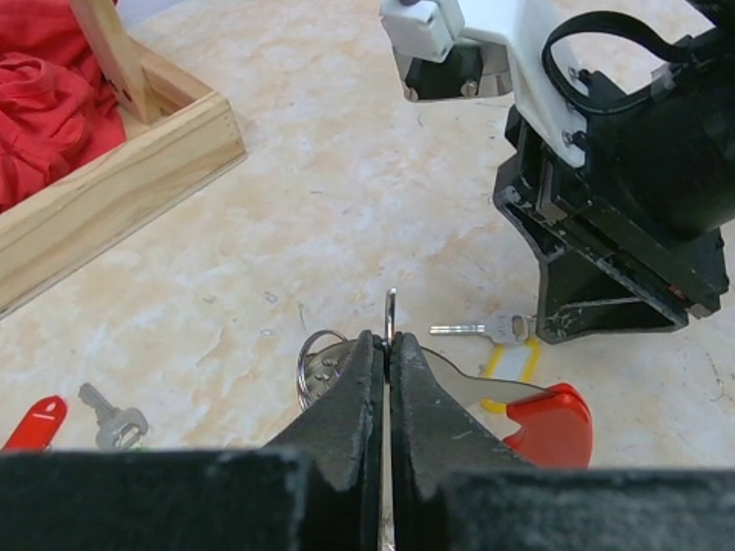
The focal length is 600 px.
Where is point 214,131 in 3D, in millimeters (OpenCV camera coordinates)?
(-105, -99, 413)

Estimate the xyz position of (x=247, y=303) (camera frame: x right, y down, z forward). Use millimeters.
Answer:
(-71, 16, 360)

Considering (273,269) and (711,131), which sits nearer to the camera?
(711,131)

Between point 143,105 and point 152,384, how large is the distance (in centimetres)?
24.3

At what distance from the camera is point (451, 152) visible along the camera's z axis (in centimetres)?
42.2

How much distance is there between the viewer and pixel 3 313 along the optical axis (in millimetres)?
375

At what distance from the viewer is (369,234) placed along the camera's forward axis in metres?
0.38

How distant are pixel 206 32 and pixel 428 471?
1.937ft

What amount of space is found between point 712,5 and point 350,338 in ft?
0.77

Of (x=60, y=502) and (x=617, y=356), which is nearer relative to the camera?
(x=60, y=502)

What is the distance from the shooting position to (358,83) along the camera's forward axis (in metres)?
0.49

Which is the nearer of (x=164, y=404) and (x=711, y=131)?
(x=711, y=131)

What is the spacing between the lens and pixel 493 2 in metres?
0.19

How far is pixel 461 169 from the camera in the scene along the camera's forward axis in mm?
410

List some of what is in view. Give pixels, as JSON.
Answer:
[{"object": "keyring", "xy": [319, 358]}]

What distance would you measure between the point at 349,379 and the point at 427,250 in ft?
0.86

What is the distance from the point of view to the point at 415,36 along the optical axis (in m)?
0.18

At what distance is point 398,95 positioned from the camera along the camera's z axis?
0.47 m
